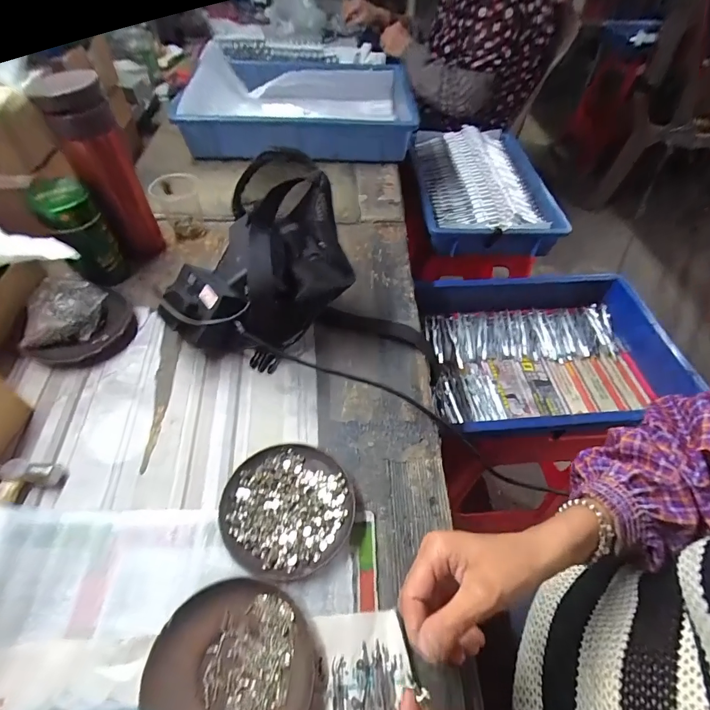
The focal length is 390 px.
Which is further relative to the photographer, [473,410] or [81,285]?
[473,410]

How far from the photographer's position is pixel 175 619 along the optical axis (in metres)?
0.295

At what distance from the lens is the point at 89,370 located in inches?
17.32

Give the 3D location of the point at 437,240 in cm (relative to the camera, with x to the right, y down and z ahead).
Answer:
(16.3, -22.7, 77.2)

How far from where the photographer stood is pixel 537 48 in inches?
41.09

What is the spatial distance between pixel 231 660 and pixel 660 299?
1.920 metres

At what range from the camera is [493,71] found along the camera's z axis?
1.004 meters

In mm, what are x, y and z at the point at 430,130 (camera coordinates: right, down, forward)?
(193, -576, 998)

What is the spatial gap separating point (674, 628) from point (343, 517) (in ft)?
0.848

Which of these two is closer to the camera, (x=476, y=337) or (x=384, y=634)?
(x=384, y=634)

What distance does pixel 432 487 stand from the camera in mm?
383

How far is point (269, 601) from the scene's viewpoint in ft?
1.007

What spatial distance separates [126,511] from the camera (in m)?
0.356

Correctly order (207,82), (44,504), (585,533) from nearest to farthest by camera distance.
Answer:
(585,533)
(44,504)
(207,82)

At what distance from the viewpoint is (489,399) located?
60.7cm

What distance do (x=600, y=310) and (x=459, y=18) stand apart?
91.2 centimetres

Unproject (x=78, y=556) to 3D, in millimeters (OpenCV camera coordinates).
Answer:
(-234, 170, 329)

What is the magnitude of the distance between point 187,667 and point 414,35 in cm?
139.8

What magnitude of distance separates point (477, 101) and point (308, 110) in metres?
0.555

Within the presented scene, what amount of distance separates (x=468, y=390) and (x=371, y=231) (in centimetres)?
29.4

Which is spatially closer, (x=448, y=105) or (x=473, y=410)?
(x=473, y=410)

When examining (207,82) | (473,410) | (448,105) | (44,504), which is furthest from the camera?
(448,105)

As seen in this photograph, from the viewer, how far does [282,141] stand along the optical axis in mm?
676
